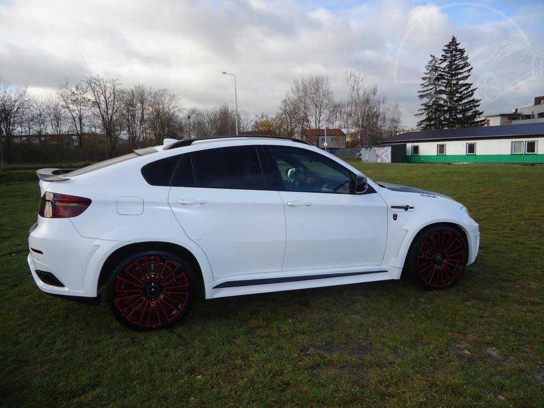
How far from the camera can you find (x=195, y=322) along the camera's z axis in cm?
352

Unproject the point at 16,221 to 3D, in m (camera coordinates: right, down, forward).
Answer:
(-6.48, 0.45, 9.04)

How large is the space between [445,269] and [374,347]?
1680 mm

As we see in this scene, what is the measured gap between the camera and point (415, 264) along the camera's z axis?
403cm

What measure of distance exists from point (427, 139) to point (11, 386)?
160 ft

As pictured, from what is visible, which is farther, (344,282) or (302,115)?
(302,115)

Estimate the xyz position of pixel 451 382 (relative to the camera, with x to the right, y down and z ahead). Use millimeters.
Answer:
(1288, 1280, 2557)

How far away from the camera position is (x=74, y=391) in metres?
2.51

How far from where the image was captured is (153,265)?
3238mm

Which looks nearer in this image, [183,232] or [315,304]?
[183,232]

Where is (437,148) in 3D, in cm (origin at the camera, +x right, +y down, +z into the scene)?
(2050, -692, 4431)

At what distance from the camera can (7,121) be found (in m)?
36.4

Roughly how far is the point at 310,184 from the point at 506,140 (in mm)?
43006

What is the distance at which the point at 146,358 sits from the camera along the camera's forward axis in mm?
2898

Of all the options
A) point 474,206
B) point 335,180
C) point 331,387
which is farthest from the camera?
point 474,206

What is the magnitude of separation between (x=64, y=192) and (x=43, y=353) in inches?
53.5

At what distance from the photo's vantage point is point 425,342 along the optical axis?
3080mm

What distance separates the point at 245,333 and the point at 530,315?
281cm

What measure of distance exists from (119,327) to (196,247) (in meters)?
1.12

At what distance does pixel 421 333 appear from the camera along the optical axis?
10.6 feet

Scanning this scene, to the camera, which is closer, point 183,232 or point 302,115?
point 183,232

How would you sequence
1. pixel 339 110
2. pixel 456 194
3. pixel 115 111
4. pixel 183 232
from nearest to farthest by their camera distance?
1. pixel 183 232
2. pixel 456 194
3. pixel 115 111
4. pixel 339 110

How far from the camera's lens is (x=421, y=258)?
4.05 meters
